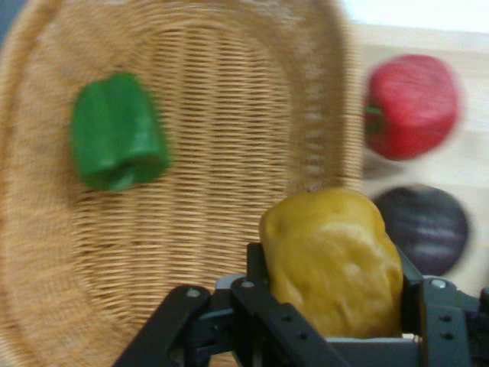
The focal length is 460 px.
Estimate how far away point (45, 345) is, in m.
0.340
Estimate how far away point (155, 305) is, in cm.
37.1
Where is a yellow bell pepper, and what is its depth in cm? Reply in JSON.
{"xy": [335, 267], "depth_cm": 15.4}
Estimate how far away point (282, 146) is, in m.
0.393
